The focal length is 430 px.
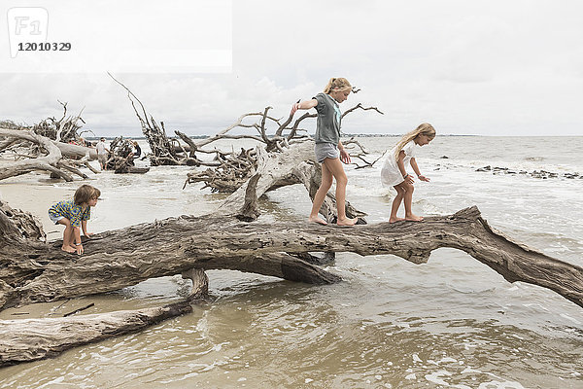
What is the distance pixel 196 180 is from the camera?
13227 millimetres

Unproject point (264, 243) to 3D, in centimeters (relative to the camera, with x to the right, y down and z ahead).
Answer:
(-27, 50, 430)

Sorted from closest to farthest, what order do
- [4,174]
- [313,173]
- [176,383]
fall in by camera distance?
1. [176,383]
2. [313,173]
3. [4,174]

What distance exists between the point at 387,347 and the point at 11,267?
371 centimetres

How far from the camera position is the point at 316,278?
5102 millimetres

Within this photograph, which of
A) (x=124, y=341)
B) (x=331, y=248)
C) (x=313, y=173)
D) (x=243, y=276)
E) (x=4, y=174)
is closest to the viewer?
(x=124, y=341)

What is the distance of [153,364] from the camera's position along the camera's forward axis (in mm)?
3133

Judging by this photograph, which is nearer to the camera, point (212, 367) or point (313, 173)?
point (212, 367)

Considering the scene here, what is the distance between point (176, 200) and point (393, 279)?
7688mm

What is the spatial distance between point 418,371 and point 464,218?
1.62 metres

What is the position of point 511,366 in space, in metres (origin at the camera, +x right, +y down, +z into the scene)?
(1.67, 1.30, 3.23)

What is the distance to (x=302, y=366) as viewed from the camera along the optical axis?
3.15m

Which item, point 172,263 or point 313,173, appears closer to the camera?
point 172,263

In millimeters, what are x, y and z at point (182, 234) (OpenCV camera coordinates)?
(-1167, 430, 4539)

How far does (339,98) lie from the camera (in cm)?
429

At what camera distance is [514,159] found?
28.8 m

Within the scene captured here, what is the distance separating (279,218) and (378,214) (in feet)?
7.34

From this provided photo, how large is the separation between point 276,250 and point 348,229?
76 cm

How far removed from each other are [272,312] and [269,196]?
27.8 feet

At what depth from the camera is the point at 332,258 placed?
6203 millimetres

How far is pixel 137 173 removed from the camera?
20281mm

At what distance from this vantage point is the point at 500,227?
319 inches

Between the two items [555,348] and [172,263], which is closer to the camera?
[555,348]
